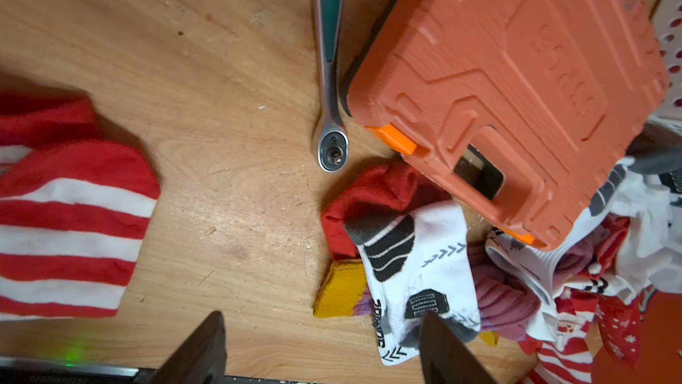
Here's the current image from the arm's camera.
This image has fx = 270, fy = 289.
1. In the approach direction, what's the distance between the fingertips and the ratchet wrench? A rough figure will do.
Around 124 mm forward.
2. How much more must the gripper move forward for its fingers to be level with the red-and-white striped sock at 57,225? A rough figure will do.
Something like 67 mm.
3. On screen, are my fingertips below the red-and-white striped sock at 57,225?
Yes.
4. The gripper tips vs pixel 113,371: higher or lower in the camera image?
In the camera image, the gripper tips appear higher than pixel 113,371.
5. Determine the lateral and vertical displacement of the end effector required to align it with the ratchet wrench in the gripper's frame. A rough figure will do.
Roughly 8 mm to the right and 14 mm up.
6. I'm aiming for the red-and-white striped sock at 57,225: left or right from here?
Looks like left.
